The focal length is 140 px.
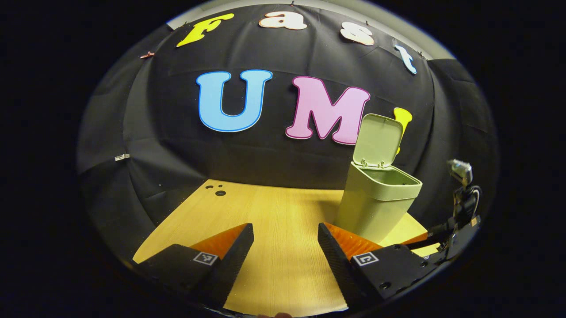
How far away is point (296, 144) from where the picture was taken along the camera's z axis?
599 millimetres

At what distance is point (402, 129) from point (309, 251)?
22.88 inches

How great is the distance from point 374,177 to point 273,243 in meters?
0.46

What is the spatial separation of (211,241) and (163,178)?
2.550ft

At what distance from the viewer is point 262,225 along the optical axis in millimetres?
471

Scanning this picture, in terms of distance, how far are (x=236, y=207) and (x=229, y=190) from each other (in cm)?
16.1

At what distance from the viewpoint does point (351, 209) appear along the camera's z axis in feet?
1.28

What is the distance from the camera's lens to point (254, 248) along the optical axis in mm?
360

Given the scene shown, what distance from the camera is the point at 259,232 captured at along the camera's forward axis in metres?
0.44

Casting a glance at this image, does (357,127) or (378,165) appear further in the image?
(357,127)

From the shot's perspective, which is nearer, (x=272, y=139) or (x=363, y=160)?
(x=363, y=160)

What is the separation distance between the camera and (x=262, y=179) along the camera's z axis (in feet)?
2.28

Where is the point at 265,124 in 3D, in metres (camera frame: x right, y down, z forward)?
(-0.077, -0.181, 0.550)

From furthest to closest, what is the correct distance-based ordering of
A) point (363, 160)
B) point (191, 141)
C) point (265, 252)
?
point (191, 141)
point (363, 160)
point (265, 252)

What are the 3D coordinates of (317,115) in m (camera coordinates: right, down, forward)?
(0.137, -0.225, 0.533)

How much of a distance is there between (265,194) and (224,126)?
408mm

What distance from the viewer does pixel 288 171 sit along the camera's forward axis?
671 millimetres

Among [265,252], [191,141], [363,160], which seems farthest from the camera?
[191,141]

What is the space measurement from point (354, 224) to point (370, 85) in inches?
26.07

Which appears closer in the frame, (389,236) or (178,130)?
(389,236)

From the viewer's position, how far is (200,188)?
65.7cm

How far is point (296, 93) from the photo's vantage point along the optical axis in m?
0.49

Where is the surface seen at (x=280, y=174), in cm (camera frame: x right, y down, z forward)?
(-1.7, 6.0, 68.1)
